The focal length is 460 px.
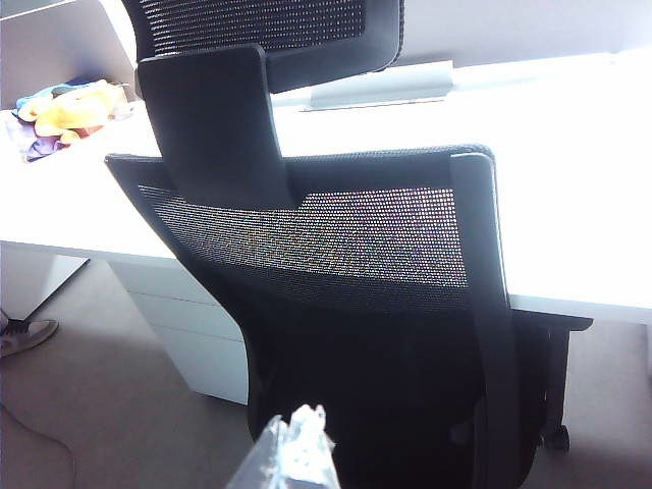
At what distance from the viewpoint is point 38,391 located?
1716 mm

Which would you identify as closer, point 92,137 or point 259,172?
point 259,172

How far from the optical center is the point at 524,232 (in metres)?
0.610

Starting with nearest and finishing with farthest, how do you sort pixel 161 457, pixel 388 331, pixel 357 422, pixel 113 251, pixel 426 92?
1. pixel 388 331
2. pixel 357 422
3. pixel 113 251
4. pixel 426 92
5. pixel 161 457

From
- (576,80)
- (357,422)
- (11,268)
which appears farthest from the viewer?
(11,268)

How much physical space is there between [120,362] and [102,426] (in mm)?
274

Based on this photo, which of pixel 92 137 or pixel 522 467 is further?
pixel 92 137

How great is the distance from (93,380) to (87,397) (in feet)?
0.257

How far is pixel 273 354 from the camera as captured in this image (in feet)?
2.531

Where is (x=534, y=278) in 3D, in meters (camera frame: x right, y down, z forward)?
(0.236, 0.041, 0.541)

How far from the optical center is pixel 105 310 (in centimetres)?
202.6

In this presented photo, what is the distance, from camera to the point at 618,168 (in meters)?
0.676

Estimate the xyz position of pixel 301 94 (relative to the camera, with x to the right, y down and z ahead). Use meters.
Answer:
(-0.084, -0.406, 1.266)

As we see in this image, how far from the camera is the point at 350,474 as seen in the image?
0.750m

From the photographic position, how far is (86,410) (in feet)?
5.198

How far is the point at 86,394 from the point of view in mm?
1644

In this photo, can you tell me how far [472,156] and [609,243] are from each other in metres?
0.315

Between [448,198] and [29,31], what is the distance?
1708mm

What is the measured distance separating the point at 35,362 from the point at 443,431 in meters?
1.817

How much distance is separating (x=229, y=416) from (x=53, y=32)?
1.340 meters

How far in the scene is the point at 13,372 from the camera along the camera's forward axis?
1840mm

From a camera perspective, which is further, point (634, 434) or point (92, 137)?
point (92, 137)

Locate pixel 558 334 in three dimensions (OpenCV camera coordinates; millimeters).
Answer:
(348, 140, 714)
